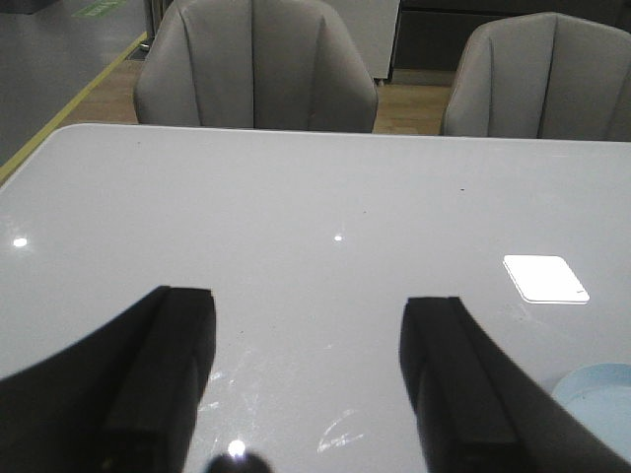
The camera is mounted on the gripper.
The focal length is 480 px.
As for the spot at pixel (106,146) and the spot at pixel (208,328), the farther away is the spot at pixel (106,146).
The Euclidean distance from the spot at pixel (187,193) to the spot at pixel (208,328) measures 569mm.
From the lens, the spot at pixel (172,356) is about 88mm away.
